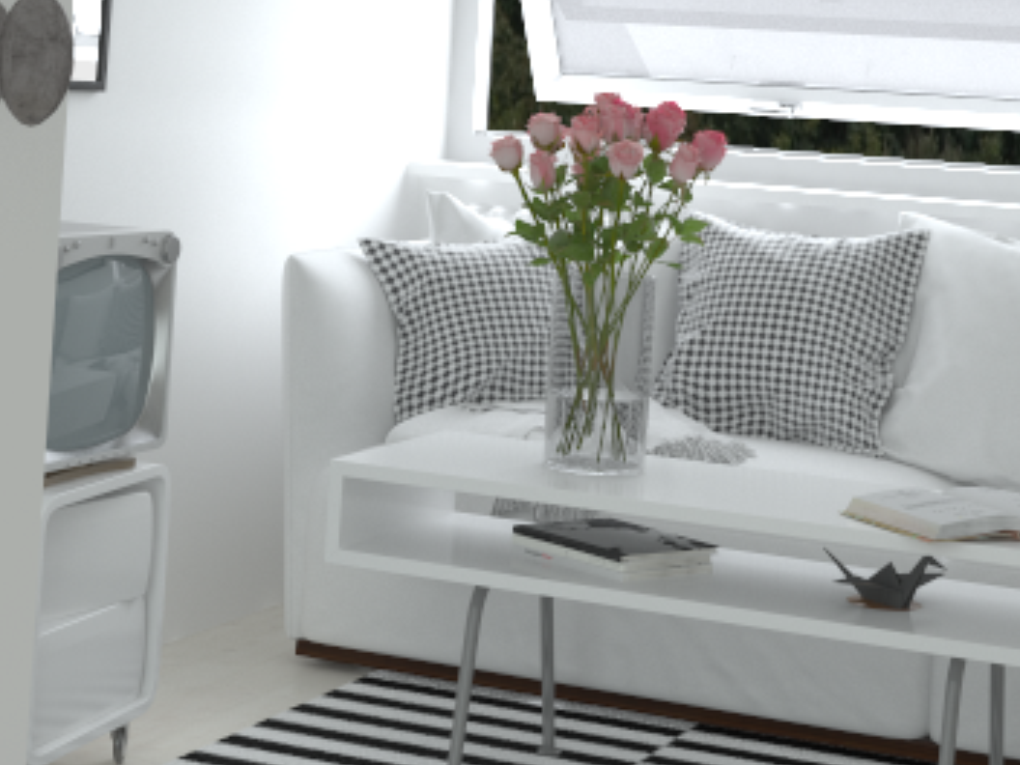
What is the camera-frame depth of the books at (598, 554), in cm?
403.8
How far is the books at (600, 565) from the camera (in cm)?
403.3
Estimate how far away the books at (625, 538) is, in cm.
404.1
